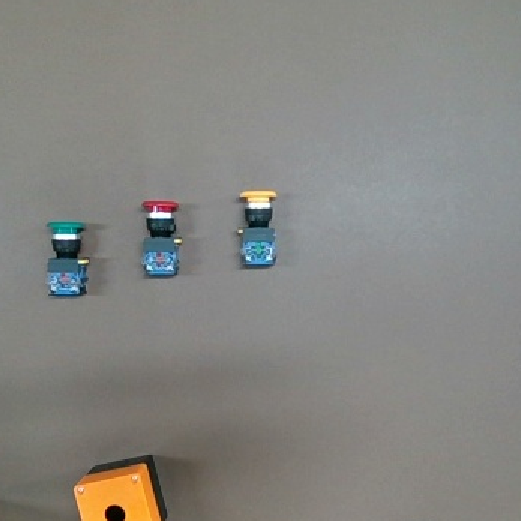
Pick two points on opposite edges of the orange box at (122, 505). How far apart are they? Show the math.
Real size: about 8.4 cm
Edges: (80, 515), (160, 497)
Size in the image = sqrt((160 - 80)^2 + (515 - 497)^2) = 82 px
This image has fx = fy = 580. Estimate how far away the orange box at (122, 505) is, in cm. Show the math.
Distance = focal length * real size / size in the image = 580 * 8.4 / 82 = 59.4 cm
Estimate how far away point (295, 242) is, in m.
0.633
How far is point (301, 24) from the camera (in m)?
0.607
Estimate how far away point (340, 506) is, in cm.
66.4
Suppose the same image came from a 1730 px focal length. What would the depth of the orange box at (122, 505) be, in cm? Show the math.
Distance = focal length * real size / size in the image = 1730 * 8.4 / 82 = 177.2 cm
